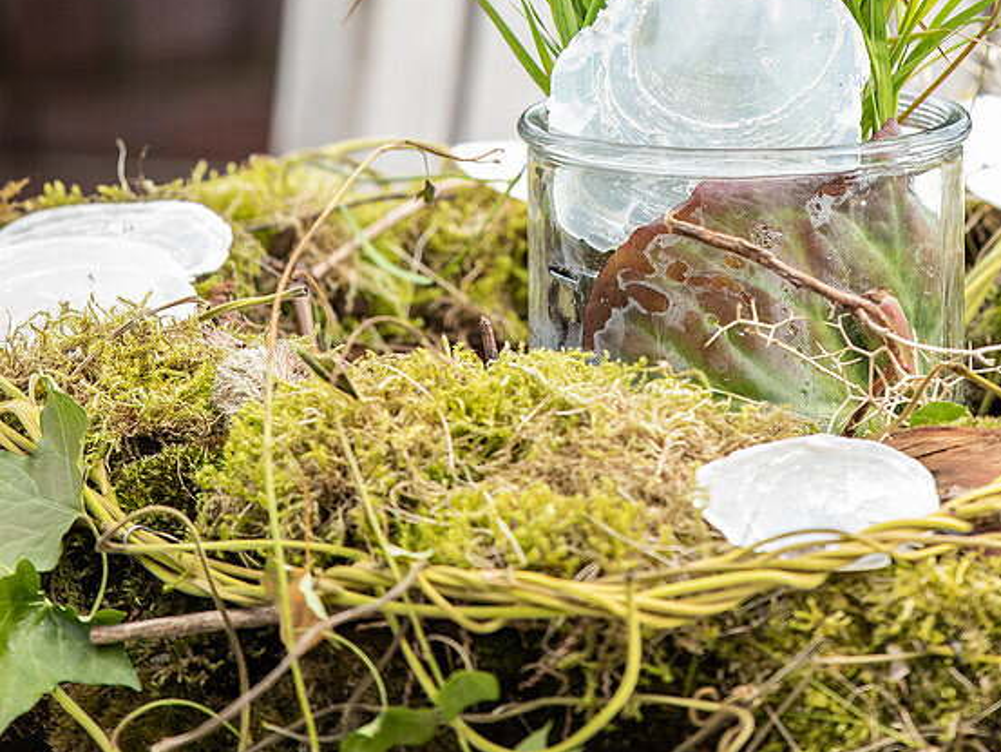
Say the depth of the glass jar rim. Roughly is fine. Write numbers in words.
seventy-five centimetres
Camera distance of the clear glass jar? Roughly is fine. Write numbers in words.
seventy-four centimetres
Along whichever side is longest, how long is the clear glass jar? Roughly is fine. Write numbers in words.
eleven centimetres
From end to end, how long is the glass jar rim? Roughly is fine. Write numbers in words.
eleven centimetres
